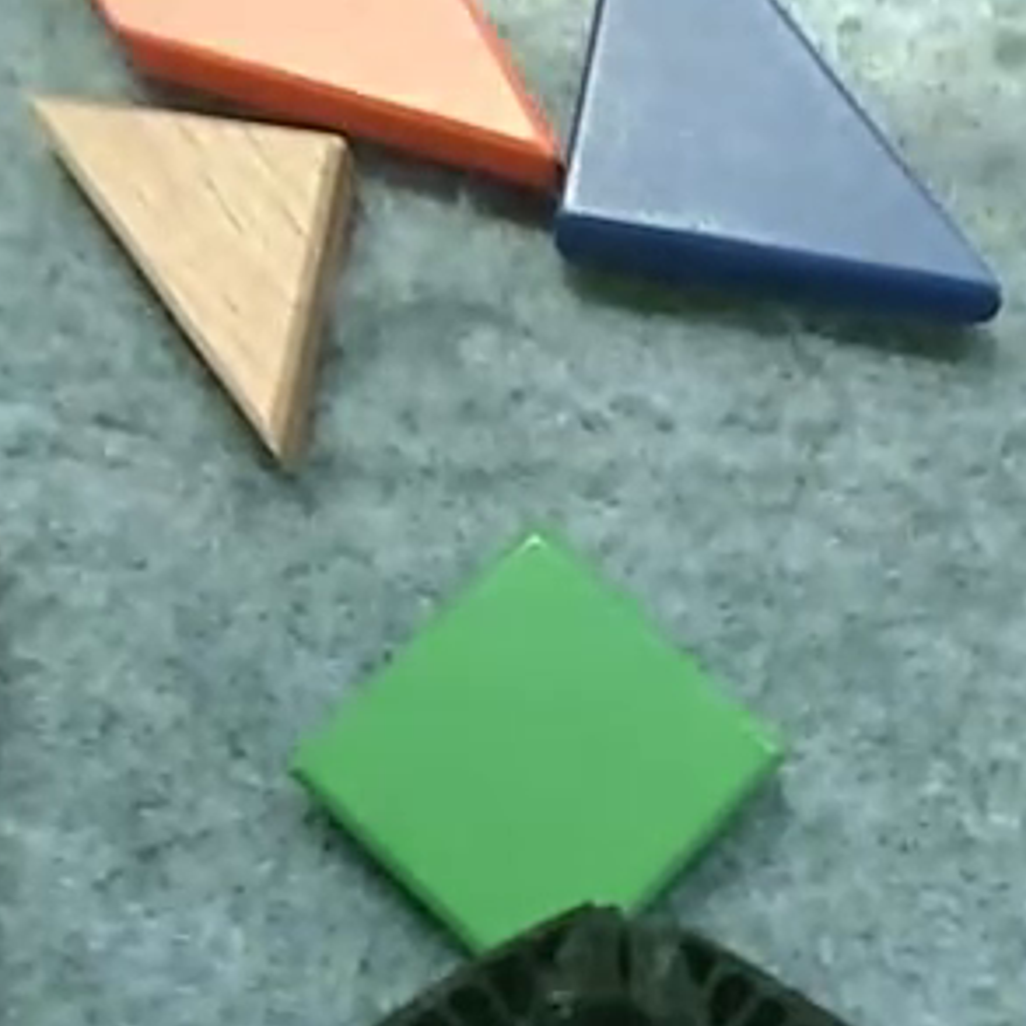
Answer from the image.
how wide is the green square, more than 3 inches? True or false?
False.
